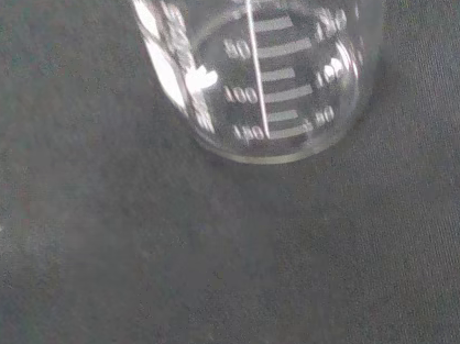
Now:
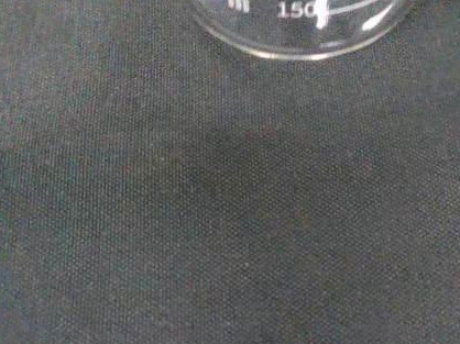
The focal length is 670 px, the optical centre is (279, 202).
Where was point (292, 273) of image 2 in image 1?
[246, 343]
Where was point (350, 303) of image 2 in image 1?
out of view
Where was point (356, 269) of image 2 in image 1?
[295, 339]
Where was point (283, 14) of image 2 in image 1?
[238, 139]
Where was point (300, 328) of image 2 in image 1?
out of view
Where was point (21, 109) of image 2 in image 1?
[41, 217]
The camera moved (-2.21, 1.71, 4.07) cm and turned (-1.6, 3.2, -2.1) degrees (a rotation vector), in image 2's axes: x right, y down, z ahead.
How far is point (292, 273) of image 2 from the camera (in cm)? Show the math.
Match in image 1: (246, 343)
Lens distortion: small
Without the rotation = (246, 343) rotated by (1.6, -3.2, 2.1) degrees = (204, 322)
Disparity in x = 204 - 292 = -88 px
Pixels from centre = 204 - 279 = -75 px
Depth = (focal length * move right - pixels from centre * move ahead) / disparity = (670 * (-2.21) - (-75) * 4.07) / (-88) = (-1480.7 - (-305.25)) / (-88) = -1175.45 / (-88) = 13.4 cm
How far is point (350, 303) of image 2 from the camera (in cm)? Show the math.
Match in image 1: out of view, so can't triangulate
Depth by eye ~ 13.2 cm
